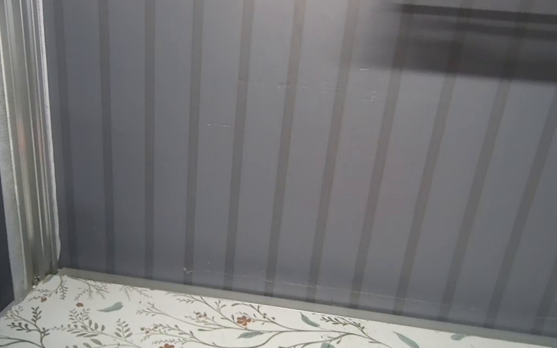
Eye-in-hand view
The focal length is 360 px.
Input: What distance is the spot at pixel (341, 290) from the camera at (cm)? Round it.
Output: 50 cm
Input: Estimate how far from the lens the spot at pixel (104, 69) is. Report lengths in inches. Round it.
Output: 16 in
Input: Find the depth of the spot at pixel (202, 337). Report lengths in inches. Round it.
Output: 15 in
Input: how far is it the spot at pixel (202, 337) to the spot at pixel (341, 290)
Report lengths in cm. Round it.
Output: 20 cm
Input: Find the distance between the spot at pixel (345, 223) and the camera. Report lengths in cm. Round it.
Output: 47 cm
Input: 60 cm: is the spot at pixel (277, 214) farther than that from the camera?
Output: No
